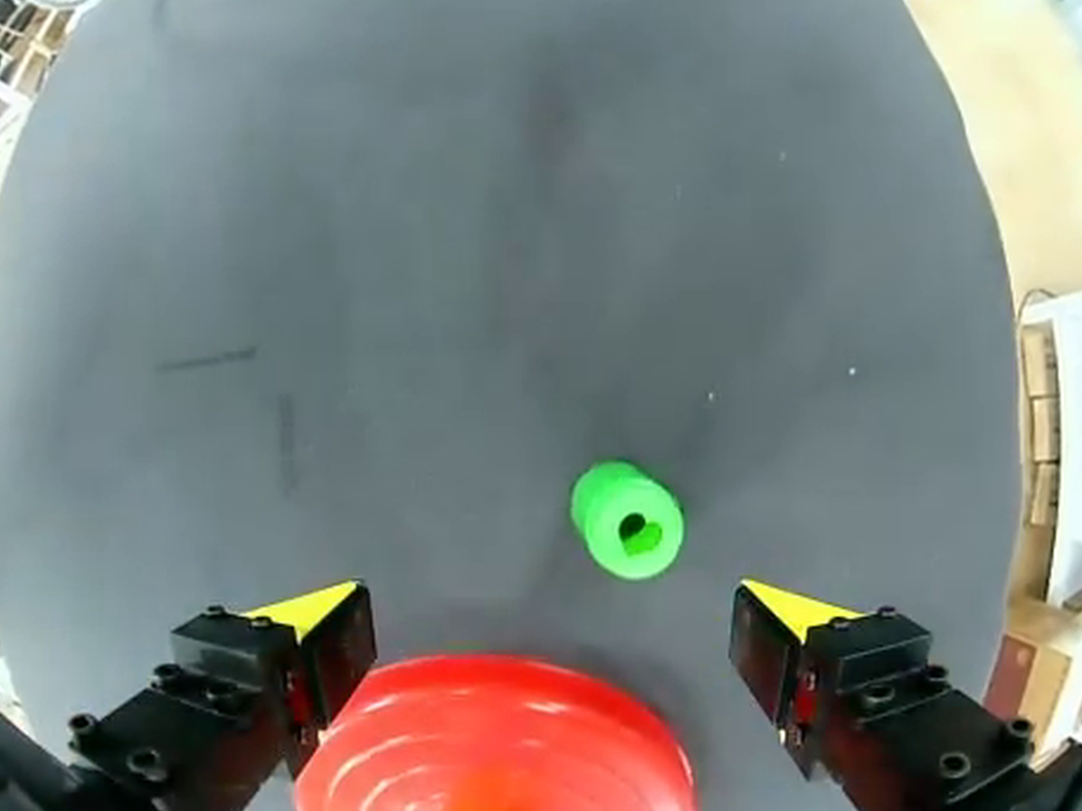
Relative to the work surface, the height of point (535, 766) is 2 centimeters.
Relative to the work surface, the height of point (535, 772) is 2 centimeters.
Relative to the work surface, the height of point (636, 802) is 2 centimeters.
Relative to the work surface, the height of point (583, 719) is 2 centimeters.
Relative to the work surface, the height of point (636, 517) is 4 centimeters.
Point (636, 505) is 5 centimeters above the work surface.
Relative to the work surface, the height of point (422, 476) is 0 centimeters.
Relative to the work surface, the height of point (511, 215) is 0 centimeters.
